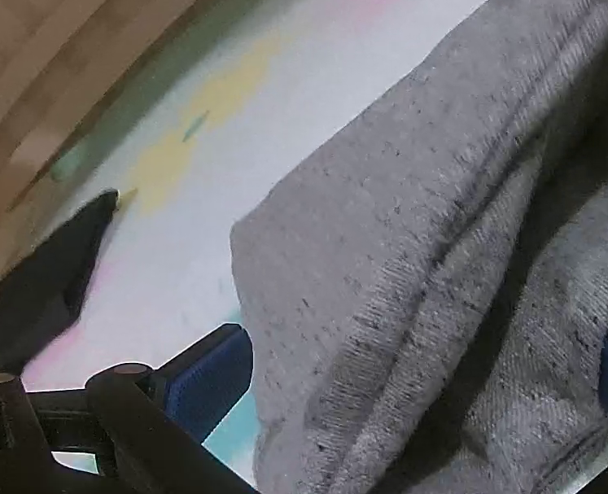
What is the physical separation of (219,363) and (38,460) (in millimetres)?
57

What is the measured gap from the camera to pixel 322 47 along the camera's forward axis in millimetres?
522

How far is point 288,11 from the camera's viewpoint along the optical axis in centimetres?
71.3

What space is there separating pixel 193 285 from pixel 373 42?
22.1 centimetres

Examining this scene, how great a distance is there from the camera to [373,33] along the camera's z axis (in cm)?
45.2

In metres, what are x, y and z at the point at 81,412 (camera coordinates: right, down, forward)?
(-0.037, 0.027, 0.093)

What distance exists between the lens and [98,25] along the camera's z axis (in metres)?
1.11

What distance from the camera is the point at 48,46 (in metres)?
1.09

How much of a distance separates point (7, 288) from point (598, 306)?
2.440 feet

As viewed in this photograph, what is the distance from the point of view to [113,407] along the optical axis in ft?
0.30

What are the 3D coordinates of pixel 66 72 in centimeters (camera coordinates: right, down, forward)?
(-49.7, -34.0, 113.8)

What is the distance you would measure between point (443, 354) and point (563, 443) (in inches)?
1.49

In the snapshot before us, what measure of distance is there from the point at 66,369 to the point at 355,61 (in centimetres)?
35.7

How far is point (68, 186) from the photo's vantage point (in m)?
1.08

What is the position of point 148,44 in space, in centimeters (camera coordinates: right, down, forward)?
(-32.0, -39.1, 113.5)

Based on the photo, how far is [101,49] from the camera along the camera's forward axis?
1.13 meters

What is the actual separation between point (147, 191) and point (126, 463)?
23.05 inches

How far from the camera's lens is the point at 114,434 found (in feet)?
0.28
